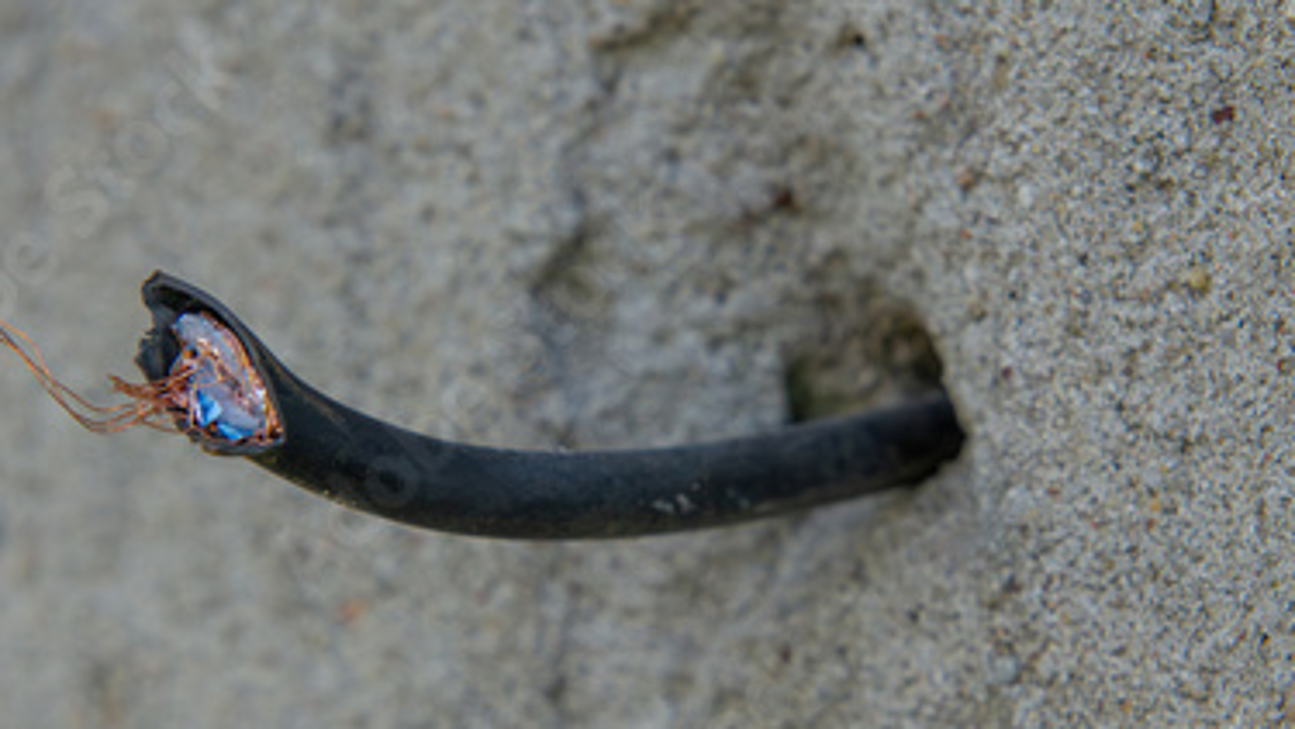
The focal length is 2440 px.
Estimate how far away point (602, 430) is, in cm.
32.1
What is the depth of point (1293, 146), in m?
0.257
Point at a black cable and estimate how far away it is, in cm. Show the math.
Location: (512, 475)
Opposite edges: (43, 378), (954, 454)
Span in the image = sqrt((954 - 43)^2 + (454 - 378)^2) = 914 px
Actual span: about 10.0 cm
Distance = focal length * actual span / span in the image = 2440 * 10.0 / 914 = 26.7 cm
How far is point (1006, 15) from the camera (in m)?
0.277
